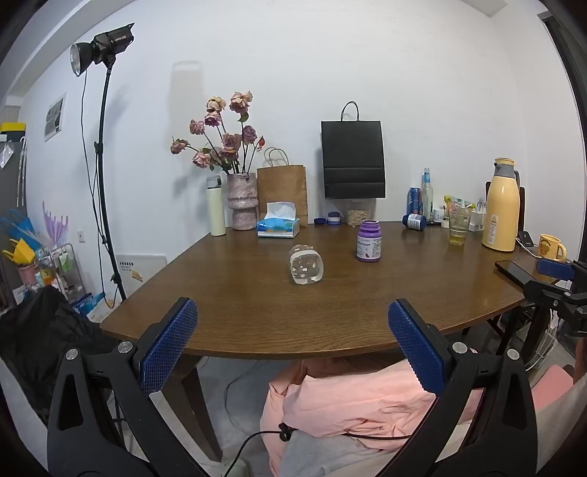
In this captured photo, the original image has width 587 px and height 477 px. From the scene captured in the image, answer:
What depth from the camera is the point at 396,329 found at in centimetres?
9.4

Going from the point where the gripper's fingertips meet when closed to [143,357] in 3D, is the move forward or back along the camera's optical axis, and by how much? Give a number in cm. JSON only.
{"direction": "back", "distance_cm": 7.3}

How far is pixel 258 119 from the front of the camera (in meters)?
0.936

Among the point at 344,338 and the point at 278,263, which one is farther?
the point at 278,263

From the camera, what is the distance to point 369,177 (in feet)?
2.811

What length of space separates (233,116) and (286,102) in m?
0.255

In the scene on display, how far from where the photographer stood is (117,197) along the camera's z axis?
40.27 inches

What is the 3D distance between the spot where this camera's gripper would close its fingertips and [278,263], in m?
0.444

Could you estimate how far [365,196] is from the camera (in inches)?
34.55

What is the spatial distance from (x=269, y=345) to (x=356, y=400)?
5.62 inches

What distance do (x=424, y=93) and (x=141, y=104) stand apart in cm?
154.0

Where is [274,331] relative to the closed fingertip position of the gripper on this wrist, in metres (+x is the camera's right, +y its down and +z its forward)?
(-0.025, 0.109, 0.178)

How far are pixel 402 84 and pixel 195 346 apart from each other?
1.298m

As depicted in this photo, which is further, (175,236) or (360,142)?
(175,236)

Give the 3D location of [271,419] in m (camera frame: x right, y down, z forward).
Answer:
(-0.035, 0.324, 0.292)

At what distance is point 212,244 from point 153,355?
0.721 meters

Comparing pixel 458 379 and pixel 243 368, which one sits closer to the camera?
pixel 458 379

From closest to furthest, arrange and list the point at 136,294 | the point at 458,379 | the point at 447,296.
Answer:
1. the point at 458,379
2. the point at 447,296
3. the point at 136,294

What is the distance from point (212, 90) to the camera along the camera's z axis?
89.8cm

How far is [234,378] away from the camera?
0.952 meters

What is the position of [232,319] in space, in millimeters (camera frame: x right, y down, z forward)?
(-97, 139, 338)

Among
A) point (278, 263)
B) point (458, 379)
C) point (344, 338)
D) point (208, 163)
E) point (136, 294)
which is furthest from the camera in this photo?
point (208, 163)

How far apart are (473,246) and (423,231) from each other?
23.8cm

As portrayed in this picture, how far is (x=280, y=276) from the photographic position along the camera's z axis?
49.4cm

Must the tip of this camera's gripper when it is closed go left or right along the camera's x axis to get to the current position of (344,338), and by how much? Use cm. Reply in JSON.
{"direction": "right", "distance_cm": 7.3}

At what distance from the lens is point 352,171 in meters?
0.866

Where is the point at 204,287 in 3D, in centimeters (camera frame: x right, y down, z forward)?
(-18.4, 11.5, 44.0)
